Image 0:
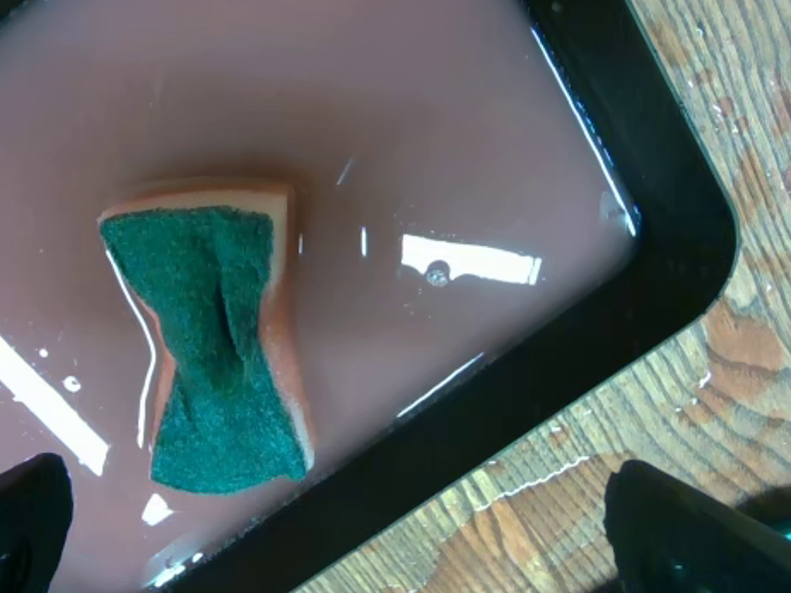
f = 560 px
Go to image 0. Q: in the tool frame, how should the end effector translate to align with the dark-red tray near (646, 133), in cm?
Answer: right by 8.7 centimetres, up by 4.3 centimetres
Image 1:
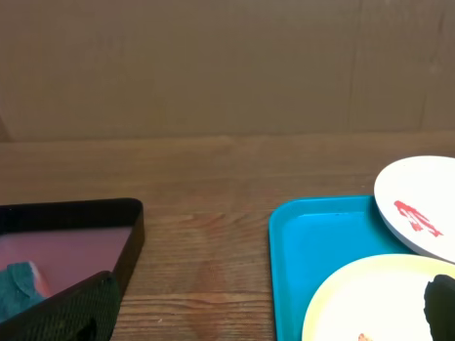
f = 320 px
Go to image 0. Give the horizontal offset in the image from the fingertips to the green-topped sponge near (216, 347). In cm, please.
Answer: left by 3.4 centimetres
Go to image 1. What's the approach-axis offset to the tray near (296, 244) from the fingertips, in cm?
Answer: 20.9 centimetres
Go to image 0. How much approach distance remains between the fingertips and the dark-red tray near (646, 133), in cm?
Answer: 8.8 centimetres
